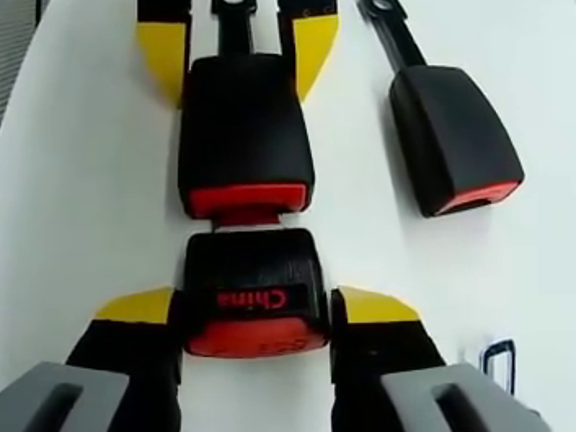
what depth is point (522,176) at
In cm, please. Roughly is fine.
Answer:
Estimated at 14 cm.
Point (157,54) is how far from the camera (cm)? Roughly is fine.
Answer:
Around 12 cm.
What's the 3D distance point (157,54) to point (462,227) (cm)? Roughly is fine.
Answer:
~16 cm
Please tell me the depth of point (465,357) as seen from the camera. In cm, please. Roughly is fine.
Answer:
About 14 cm from the camera.
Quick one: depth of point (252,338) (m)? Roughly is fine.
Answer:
Depth: 0.11 m.
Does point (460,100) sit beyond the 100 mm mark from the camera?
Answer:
Yes.
